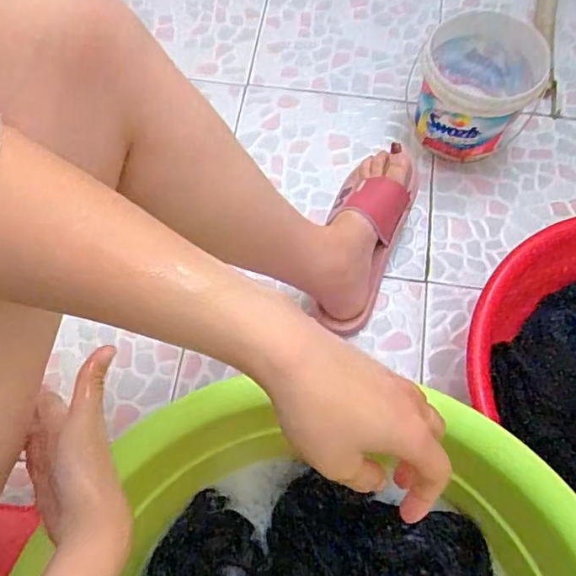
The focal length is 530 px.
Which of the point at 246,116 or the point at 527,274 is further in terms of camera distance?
the point at 246,116

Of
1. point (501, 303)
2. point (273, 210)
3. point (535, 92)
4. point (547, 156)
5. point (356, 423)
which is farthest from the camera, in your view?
point (547, 156)

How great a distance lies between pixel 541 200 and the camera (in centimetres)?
73.8

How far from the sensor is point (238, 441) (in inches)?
19.73

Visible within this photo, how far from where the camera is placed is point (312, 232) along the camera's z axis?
1.901ft

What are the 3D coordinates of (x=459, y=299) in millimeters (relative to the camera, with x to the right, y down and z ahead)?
(220, 14, 685)

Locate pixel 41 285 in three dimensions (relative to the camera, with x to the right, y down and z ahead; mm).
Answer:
(-112, -1, 241)

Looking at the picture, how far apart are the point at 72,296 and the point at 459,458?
35.8 centimetres

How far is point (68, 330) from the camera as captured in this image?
2.134 feet

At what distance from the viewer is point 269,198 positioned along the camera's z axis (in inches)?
19.51

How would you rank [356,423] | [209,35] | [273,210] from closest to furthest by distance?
1. [356,423]
2. [273,210]
3. [209,35]

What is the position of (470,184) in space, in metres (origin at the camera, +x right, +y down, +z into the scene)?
(0.257, -0.145, 0.749)

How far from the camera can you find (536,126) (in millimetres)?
769

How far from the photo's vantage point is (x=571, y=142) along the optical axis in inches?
30.24

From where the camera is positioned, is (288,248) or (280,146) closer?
(288,248)

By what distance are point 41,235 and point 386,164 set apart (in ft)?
1.618

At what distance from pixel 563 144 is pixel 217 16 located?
0.590 meters

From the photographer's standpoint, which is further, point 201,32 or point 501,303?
point 201,32

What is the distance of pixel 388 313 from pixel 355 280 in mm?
83

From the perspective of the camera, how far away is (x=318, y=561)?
1.713 ft

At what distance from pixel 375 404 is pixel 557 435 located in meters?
0.363

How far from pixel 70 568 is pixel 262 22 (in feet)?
2.703

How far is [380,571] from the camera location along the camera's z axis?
51.4cm
